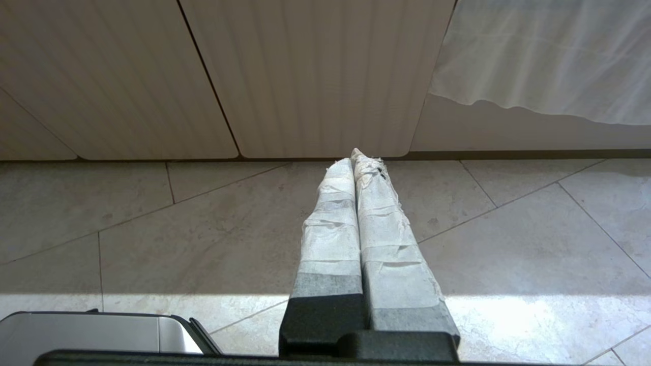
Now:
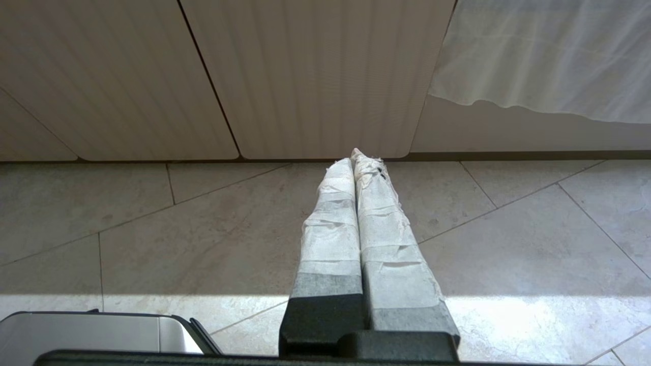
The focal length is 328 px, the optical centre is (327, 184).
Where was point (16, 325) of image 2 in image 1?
[15, 325]
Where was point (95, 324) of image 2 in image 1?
[95, 324]
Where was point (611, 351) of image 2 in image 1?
[611, 350]
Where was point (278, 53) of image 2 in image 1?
[278, 51]
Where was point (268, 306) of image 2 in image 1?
[268, 305]
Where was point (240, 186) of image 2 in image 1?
[240, 185]
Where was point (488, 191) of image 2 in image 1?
[488, 190]
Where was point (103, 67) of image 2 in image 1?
[102, 66]
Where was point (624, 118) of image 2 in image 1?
[625, 117]
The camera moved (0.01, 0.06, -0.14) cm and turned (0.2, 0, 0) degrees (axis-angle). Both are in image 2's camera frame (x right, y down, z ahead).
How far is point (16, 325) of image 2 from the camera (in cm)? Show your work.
In image 1: (15, 325)
Lens distortion: small
Without the rotation = (15, 325) rotated by (-0.2, 0, 0) degrees = (15, 326)
Shift in x = 15 - 16 = -1 px, too small to triangulate
Depth by eye ≈ 45.4 cm
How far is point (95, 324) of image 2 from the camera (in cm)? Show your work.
In image 1: (95, 324)
Lens distortion: small
Without the rotation = (95, 324) rotated by (-0.2, 0, 0) degrees = (95, 325)
Shift in y = 325 - 324 = 1 px, too small to triangulate
Depth by eye ≈ 46.2 cm
